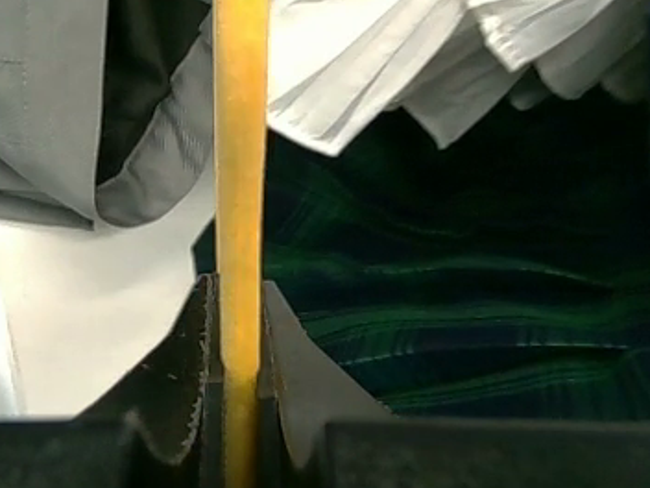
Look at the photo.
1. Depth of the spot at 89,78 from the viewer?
322 mm.
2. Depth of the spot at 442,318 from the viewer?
339 mm.
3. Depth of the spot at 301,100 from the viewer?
305 mm.
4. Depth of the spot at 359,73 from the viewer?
293 mm.
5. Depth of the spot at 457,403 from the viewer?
300 mm.
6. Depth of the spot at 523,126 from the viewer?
463 mm.
